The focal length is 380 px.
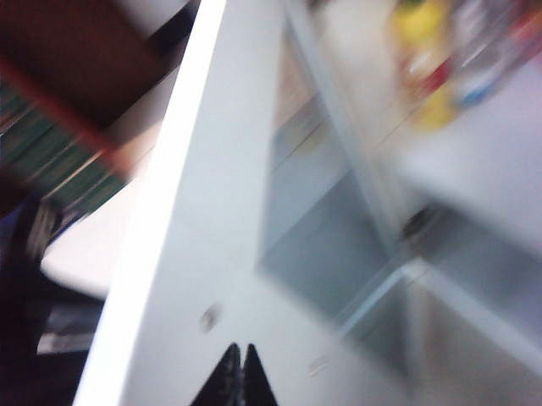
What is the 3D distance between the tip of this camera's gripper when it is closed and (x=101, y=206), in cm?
150.8

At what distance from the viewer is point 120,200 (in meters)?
1.432

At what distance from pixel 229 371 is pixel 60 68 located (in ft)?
5.886

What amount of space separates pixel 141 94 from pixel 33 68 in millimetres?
426

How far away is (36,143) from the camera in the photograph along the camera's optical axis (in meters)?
1.231

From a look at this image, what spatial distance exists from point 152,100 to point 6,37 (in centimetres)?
56.2

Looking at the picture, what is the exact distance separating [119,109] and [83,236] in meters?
0.652

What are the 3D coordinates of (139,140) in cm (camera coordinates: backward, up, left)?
(-161.6, 25.5, 57.1)

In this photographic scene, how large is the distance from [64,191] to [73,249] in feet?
0.685

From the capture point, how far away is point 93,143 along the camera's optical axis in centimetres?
141.8

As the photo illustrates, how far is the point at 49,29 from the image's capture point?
1.452 m

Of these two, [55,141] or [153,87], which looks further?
[153,87]

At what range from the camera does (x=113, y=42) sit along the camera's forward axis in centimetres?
159.8

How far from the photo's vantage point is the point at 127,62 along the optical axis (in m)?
1.666

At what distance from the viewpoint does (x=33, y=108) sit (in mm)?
1172

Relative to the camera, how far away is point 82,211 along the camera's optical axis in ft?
4.744

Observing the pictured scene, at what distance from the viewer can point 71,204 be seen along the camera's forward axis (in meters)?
1.406

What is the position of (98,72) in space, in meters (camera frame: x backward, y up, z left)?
(-1.632, 0.546, 0.747)

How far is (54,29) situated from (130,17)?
1.008ft

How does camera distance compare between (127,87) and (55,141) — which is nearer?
(55,141)

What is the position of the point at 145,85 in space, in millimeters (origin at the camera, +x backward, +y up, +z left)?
(-1760, 528, 594)

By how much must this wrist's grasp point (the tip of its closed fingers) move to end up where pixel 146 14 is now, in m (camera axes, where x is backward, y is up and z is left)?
(-1.564, 0.840, 0.547)
